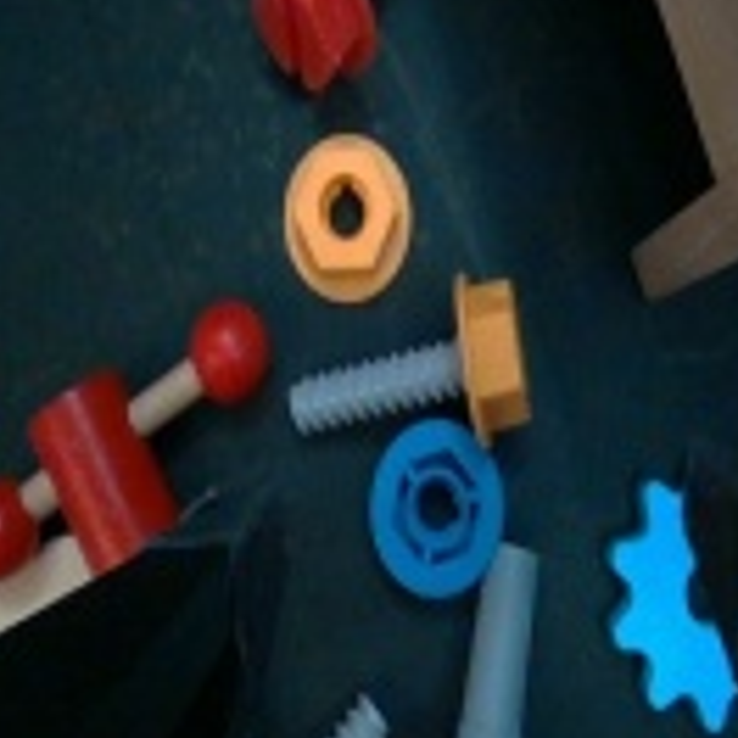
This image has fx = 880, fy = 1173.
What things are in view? There are orange and blue flanged nuts, a grey bolt with an orange head, a grey rod, part of a bright blue gear, red pieces with wooden pegs, a red fluted piece and a pale wooden piece.
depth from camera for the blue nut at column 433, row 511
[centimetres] 23.3
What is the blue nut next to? The blue nut is next to the orange head of the grey bolt and the end of a smooth grey rod.
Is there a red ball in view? Yes, on a wooden peg.
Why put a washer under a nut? A washer spreads the load and protects the surface as the nut is tightened.
